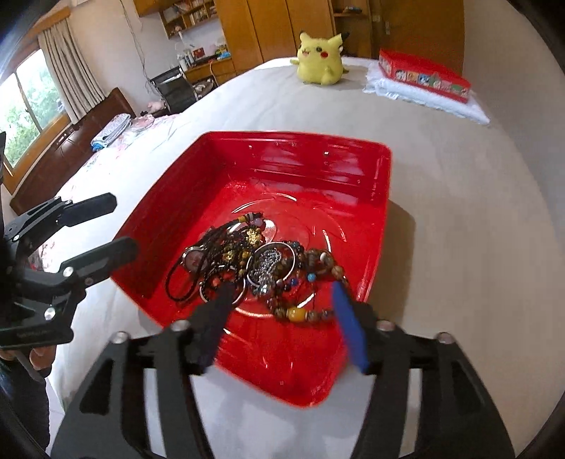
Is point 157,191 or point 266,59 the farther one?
point 266,59

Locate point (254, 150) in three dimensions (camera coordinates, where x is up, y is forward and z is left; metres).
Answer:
(0.106, 0.269, 0.038)

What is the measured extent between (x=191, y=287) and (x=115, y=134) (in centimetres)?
224.0

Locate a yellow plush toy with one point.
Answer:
(320, 58)

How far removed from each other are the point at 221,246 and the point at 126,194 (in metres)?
0.303

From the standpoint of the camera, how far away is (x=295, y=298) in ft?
0.612

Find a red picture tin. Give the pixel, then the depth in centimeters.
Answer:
[424,76], 35.4 centimeters

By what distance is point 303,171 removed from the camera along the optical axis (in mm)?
262

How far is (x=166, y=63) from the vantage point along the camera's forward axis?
6.546 feet

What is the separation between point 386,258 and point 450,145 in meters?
0.277

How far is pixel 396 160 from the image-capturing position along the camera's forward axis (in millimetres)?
268

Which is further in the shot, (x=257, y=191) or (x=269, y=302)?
(x=257, y=191)

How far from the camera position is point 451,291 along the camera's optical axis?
0.516 ft

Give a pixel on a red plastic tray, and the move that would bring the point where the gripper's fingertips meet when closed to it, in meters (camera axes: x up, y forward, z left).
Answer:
[300,136], offset (0.143, 0.097, -0.018)

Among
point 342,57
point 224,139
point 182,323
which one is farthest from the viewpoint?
point 342,57

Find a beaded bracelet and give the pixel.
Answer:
(300,314)

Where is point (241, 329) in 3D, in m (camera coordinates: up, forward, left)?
(-0.089, 0.180, 0.038)

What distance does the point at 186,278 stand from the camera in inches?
8.72

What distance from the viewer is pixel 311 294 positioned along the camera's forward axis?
7.35 inches

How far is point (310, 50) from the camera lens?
397 mm

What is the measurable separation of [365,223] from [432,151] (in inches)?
7.86
